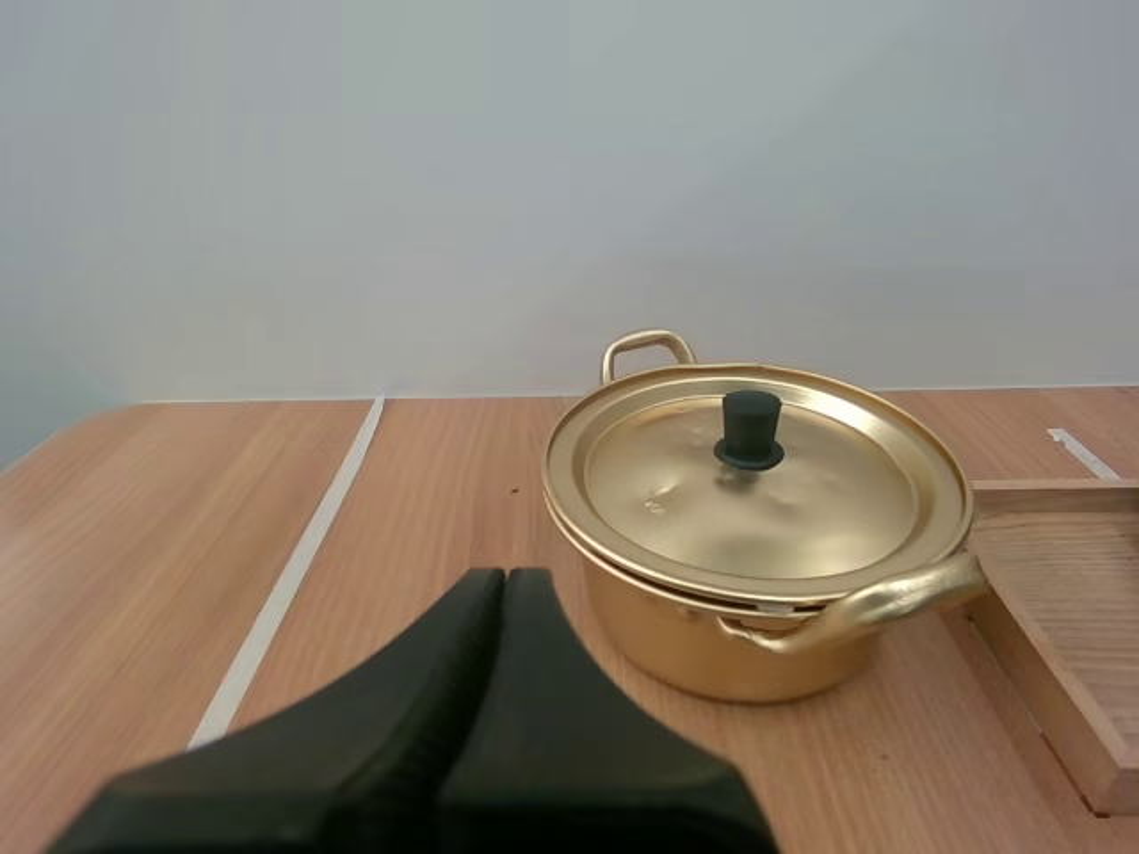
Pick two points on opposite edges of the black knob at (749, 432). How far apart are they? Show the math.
Real size ≈ 3.3 cm
Edge pixels: (749, 390), (749, 470)
Apparent size = 470 - 390 = 80 px
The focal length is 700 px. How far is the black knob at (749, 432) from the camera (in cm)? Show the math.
Depth = focal length · real size / apparent size = 700 · 3.3 / 80 = 28.9 cm
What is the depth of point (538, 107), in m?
0.407
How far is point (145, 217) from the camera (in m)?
0.442
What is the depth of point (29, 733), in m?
0.269
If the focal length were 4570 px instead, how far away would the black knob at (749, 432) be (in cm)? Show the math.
Depth = focal length · real size / apparent size = 4570 · 3.3 / 80 = 188.5 cm
